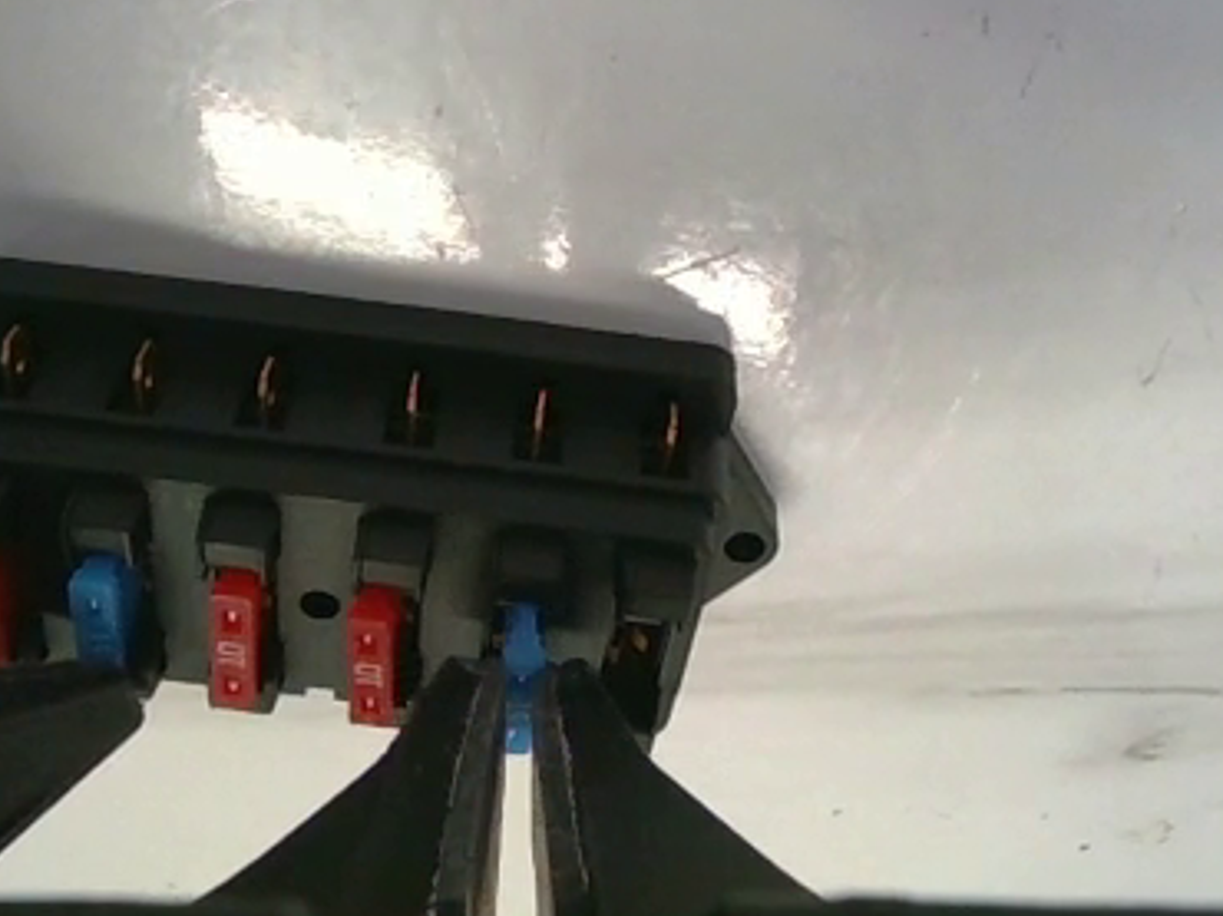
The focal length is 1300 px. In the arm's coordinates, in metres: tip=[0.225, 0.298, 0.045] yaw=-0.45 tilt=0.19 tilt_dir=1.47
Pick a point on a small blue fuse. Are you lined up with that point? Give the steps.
Small blue fuse: at (104, 590)
Going straight down, the gripper lands at: (499, 624)
Error right in the picture ≈ -0.043 m
Error up in the picture ≈ 0.011 m
Picture right, in the arm's axes = (cos(yaw), sin(yaw)) = (cos(-0.45), sin(-0.45)) = (0.900, -0.435)
Picture up, in the arm's axes = (-sin(yaw), cos(yaw)) = (0.435, 0.900)
Move = error right × picture right + error up × picture up = -0.043 × (0.900, -0.435) + 0.011 × (0.435, 0.900) = (-0.034, 0.029) m
New position = tip + move = (0.225, 0.298) + (-0.034, 0.029) = (0.191, 0.327) m
Length of the move = √((-0.034)² + 0.029²) = 0.045 m
Lined up (within 0.02 m)? 0.045 ≥ 0.02, so no
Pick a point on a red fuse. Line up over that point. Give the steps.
Red fuse: at (381, 606)
Going straight down, the gripper lands at: (499, 624)
Error right in the picture ≈ -0.013 m
Error up in the picture ≈ 0.008 m
Picture right, in the arm's axes = (cos(yaw), sin(yaw)) = (cos(-0.45), sin(-0.45)) = (0.900, -0.435)
Picture up, in the arm's axes = (-sin(yaw), cos(yaw)) = (0.435, 0.900)
Move = error right × picture right + error up × picture up = -0.013 × (0.900, -0.435) + 0.008 × (0.435, 0.900) = (-0.008, 0.013) m
New position = tip + move = (0.225, 0.298) + (-0.008, 0.013) = (0.217, 0.311) m
Length of the move = √((-0.008)² + 0.013²) = 0.015 m
Lined up already (within 0.02 m)? 0.015 < 0.02, so yes
